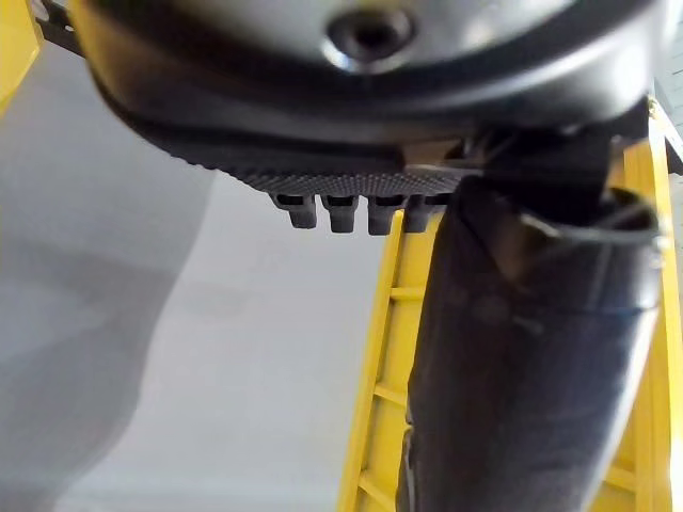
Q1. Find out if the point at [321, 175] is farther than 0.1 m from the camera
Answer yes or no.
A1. No

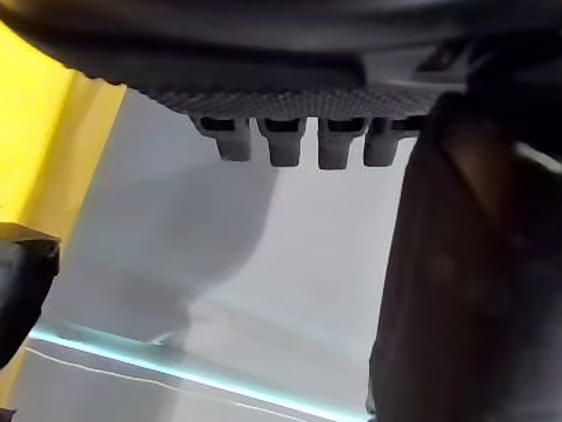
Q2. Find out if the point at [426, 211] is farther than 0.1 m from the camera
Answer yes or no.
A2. No

